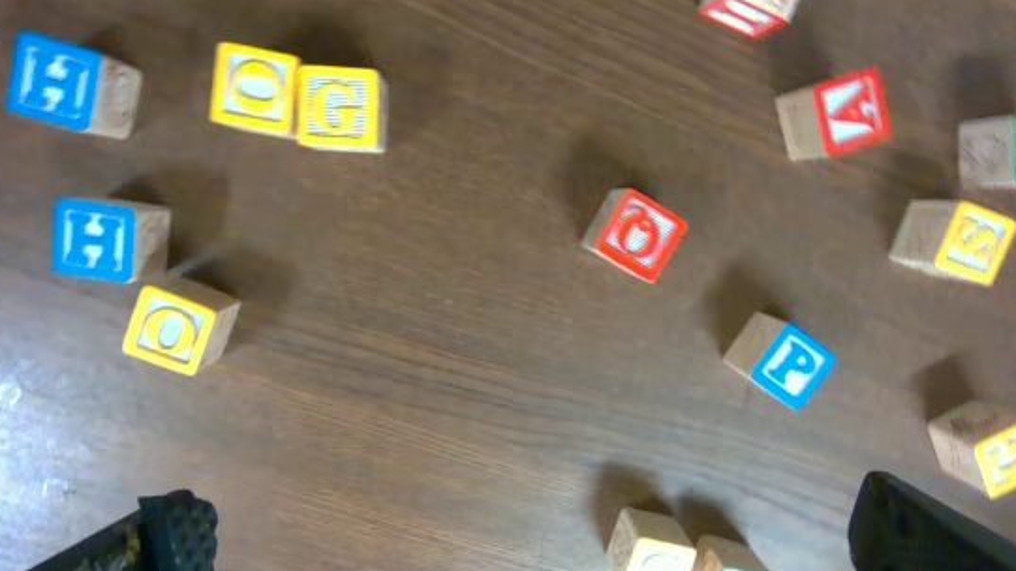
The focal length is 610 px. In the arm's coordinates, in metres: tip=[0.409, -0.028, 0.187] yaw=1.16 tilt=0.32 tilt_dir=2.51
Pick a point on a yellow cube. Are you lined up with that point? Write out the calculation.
Yellow cube: at (344, 91)
Where the gripper would land: (481, 319)
Gap right in the image ≈ -0.055 m
Gap up in the image ≈ 0.097 m
Image right, in the arm's axes = (cos(yaw), sin(yaw)) = (cos(1.16), sin(1.16)) = (0.399, 0.917)
Image up, in the arm's axes = (-sin(yaw), cos(yaw)) = (-0.917, 0.399)
Move = gap right × image right + gap up × image up = -0.055 × (0.399, 0.917) + 0.097 × (-0.917, 0.399) = (-0.111, -0.012) m
Goal = tip + move = (0.409, -0.028) + (-0.111, -0.012) = (0.298, -0.040) m
Length of the move = √((-0.111)² + (-0.012)²) = 0.112 m
Lined up (within 0.02 m)? 0.112 ≥ 0.02, so no
